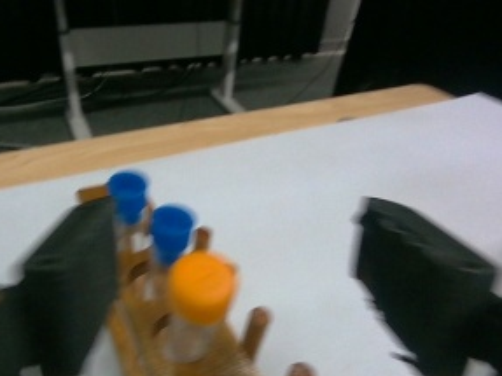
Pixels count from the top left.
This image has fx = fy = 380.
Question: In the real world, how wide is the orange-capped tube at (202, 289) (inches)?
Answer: 0.7 inches

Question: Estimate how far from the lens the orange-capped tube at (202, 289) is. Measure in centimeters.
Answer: Estimated at 11.4 centimeters.

